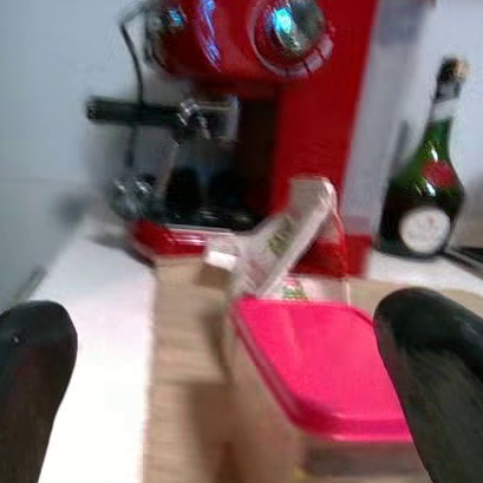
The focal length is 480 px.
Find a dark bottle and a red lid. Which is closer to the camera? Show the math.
Dark bottle: pixel (425, 191), depth ≈ 57.0 cm
Red lid: pixel (313, 351), depth ≈ 18.2 cm
Compare the depths: 18.2 < 57.0
Closer: red lid
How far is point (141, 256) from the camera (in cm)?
49.7
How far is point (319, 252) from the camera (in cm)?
25.8
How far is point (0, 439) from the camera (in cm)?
6.3
